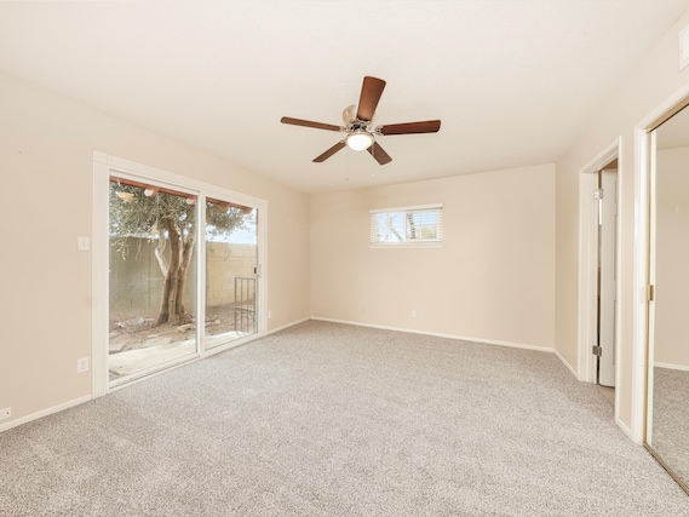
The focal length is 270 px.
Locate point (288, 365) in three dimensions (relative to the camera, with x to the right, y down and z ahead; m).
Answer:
(-0.62, 1.20, 3.08)

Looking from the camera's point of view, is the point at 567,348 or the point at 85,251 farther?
the point at 567,348

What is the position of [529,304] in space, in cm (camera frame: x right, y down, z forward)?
(249, 62, 361)

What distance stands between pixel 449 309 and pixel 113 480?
3.87 metres

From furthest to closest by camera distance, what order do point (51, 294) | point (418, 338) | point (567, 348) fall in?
point (418, 338)
point (567, 348)
point (51, 294)

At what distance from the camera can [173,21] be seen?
4.85 ft

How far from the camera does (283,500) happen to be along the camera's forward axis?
1.35m

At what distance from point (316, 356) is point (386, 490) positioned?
2025 mm

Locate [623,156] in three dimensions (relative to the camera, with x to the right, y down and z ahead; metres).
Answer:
(1.94, -0.71, 1.87)

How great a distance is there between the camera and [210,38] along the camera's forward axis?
5.20ft

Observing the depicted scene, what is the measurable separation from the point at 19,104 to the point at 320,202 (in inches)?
147

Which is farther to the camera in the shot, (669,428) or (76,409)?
(76,409)

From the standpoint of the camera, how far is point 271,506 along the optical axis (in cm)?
131

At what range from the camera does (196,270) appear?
3.29 metres

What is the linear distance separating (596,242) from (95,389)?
468cm

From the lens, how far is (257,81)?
77.3 inches

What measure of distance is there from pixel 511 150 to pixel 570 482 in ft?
9.96

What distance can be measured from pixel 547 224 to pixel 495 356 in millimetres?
1836

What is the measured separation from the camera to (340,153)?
324cm

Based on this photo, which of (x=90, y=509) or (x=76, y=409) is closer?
(x=90, y=509)

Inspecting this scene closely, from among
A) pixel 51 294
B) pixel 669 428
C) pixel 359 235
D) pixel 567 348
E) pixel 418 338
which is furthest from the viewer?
pixel 359 235

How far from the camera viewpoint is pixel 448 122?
2.50 m

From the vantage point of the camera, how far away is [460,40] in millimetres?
1553
